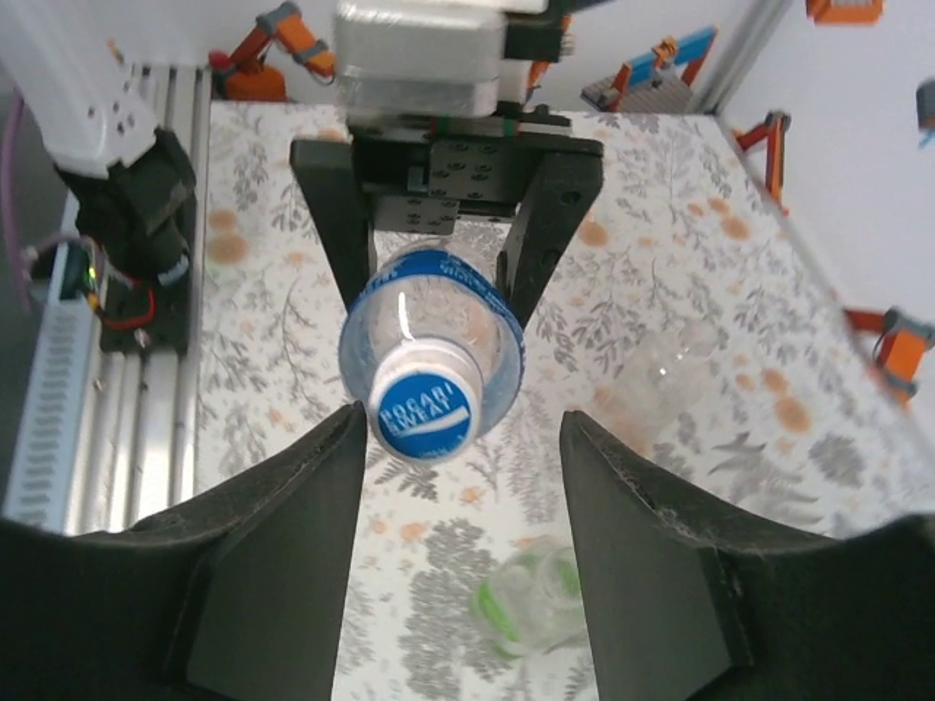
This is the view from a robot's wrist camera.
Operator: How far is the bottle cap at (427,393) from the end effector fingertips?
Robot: 0.5 in in a straight line.
